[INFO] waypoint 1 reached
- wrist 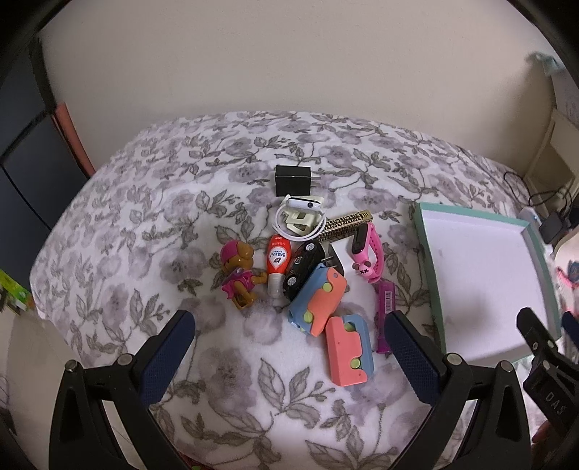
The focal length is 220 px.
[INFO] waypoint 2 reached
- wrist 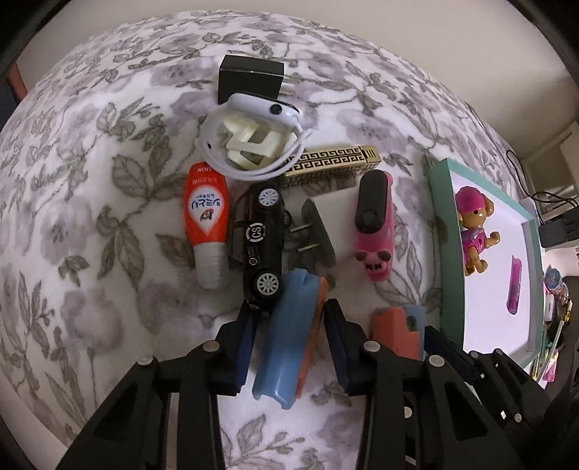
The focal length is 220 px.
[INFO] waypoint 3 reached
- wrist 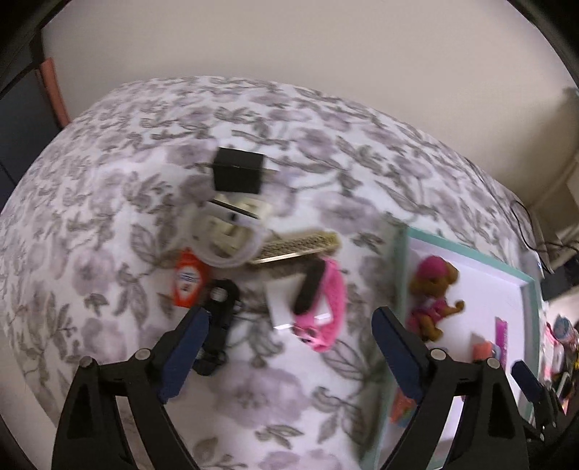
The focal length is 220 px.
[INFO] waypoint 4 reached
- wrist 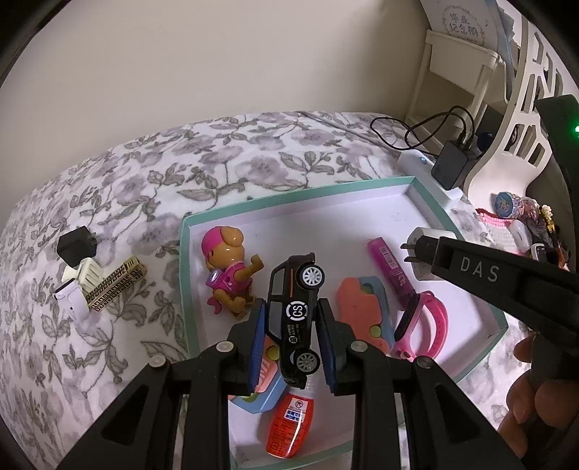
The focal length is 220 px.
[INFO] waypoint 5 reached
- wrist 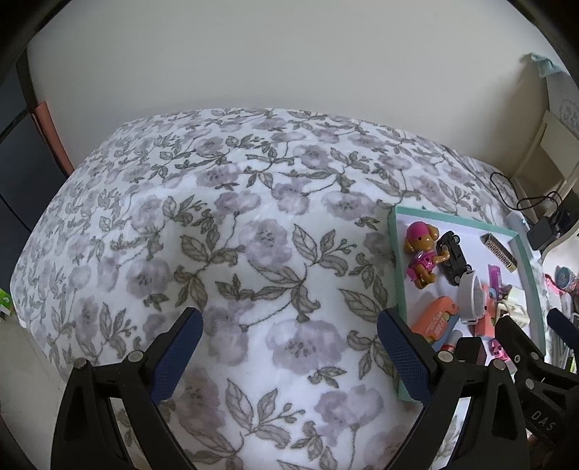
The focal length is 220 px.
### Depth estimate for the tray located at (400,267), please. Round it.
22 cm

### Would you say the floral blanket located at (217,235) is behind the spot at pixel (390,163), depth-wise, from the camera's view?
No

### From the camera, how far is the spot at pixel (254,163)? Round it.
34 cm

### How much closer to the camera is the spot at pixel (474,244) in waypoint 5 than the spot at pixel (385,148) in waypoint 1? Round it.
13 cm

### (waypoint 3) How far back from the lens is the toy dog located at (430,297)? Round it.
16 cm

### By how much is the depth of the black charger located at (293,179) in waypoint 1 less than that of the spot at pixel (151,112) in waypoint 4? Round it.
5 cm

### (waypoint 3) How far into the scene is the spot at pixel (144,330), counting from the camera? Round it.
15 cm

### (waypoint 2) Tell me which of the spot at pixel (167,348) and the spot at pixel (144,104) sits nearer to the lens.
The spot at pixel (167,348)

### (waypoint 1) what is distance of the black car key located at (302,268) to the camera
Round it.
23 cm

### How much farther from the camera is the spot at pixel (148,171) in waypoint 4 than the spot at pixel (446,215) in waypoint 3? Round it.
5 cm

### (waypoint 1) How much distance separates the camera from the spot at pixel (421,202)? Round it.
27 cm

